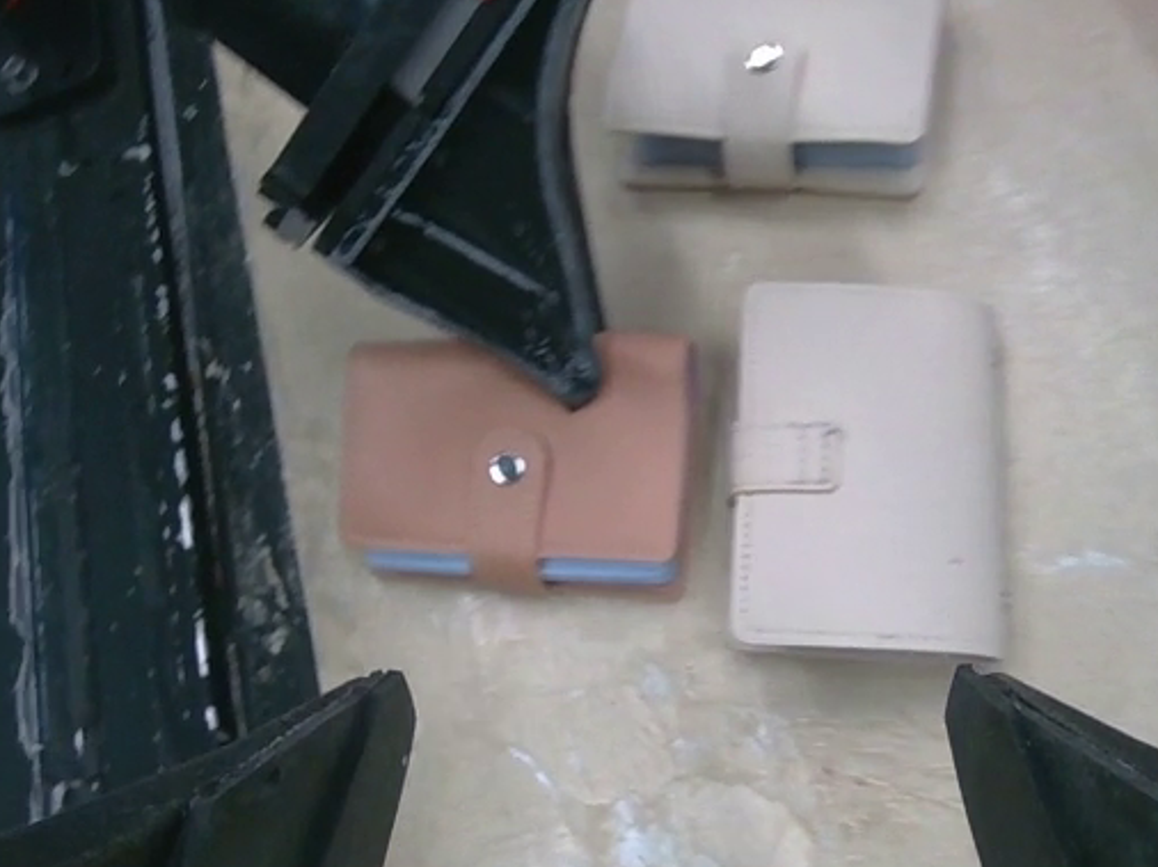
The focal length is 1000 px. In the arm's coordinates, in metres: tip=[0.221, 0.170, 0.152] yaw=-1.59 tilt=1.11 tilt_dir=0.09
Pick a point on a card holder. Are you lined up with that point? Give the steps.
Card holder: at (509, 495)
Where the gripper would land if lowered vertically: (783, 781)
Error right in the picture ≈ -0.075 m
Error up in the picture ≈ 0.081 m
Picture right, in the arm's axes = (cos(yaw), sin(yaw)) = (cos(-1.59), sin(-1.59)) = (-0.019, -1.000)
Picture up, in the arm's axes = (-sin(yaw), cos(yaw)) = (1.000, -0.019)
Move = error right * picture right + error up * picture up = -0.075 * (-0.019, -1.000) + 0.081 * (1.000, -0.019) = (0.082, 0.073) m
New position = tip + move = (0.221, 0.170) + (0.082, 0.073) = (0.303, 0.243) m
Length of the move = sqrt(0.082^2 + 0.073^2) = 0.110 m
Lined up (within 0.02 m)? 0.110 >= 0.02, so no
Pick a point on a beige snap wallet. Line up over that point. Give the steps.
Beige snap wallet: at (866, 467)
Where the gripper would land if lowered vertically: (783, 781)
Error right in the picture ≈ 0.029 m
Error up in the picture ≈ 0.080 m
Picture right, in the arm's axes = (cos(yaw), sin(yaw)) = (cos(-1.59), sin(-1.59)) = (-0.019, -1.000)
Picture up, in the arm's axes = (-sin(yaw), cos(yaw)) = (1.000, -0.019)
Move = error right * picture right + error up * picture up = 0.029 * (-0.019, -1.000) + 0.080 * (1.000, -0.019) = (0.079, -0.031) m
New position = tip + move = (0.221, 0.170) + (0.079, -0.031) = (0.300, 0.139) m
Length of the move = sqrt(0.079^2 + (-0.031)^2) = 0.085 m
Lined up already (within 0.02 m)? 0.085 >= 0.02, so no
